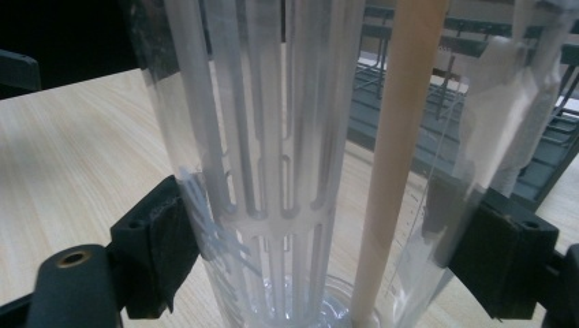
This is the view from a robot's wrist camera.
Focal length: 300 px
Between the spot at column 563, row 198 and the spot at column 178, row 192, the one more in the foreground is the spot at column 178, row 192.
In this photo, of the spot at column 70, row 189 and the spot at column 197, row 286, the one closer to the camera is the spot at column 197, row 286.
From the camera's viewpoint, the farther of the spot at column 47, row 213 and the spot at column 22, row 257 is the spot at column 47, row 213.
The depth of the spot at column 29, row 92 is 15 in.
